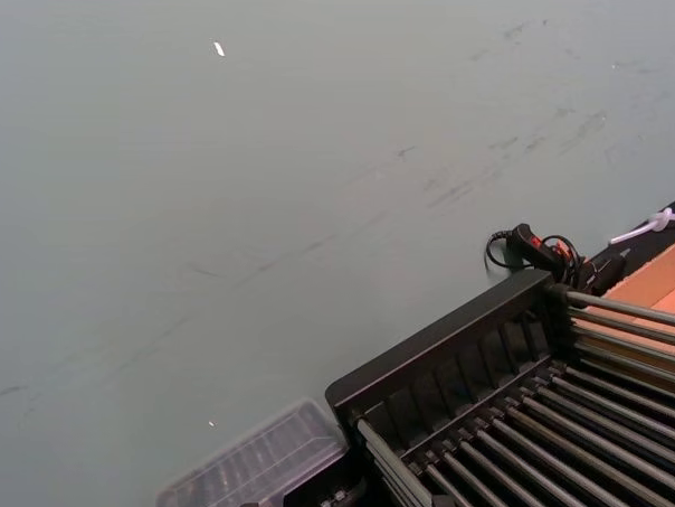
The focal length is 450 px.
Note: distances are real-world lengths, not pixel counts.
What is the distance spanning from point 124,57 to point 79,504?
383 mm

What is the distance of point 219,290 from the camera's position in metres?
0.393

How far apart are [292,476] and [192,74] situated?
0.334m

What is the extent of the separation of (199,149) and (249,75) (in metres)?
0.074

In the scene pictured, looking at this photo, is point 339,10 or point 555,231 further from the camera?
point 555,231

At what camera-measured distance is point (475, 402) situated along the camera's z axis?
384 millimetres

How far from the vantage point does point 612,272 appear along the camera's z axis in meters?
0.480

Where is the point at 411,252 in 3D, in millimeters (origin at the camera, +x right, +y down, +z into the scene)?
(76, -1, 454)

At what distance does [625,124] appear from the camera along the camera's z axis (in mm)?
530

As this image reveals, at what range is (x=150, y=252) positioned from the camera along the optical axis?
370mm

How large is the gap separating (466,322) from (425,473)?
12.6cm

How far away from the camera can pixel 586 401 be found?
351 mm

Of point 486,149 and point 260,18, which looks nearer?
point 260,18

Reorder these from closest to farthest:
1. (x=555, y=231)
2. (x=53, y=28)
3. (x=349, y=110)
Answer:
(x=53, y=28) → (x=349, y=110) → (x=555, y=231)

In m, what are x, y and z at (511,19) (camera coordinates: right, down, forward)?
(0.177, -0.238, 0.447)

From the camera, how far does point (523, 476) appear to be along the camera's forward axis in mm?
315

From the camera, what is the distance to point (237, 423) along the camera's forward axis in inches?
16.67

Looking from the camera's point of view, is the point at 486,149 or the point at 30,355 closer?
the point at 30,355

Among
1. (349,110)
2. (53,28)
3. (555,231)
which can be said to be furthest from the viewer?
(555,231)

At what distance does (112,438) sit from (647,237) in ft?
2.052

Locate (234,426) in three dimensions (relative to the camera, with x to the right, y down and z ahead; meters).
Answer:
(-0.099, 0.166, 0.423)

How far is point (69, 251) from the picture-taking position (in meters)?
0.350

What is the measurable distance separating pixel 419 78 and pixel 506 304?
226 millimetres
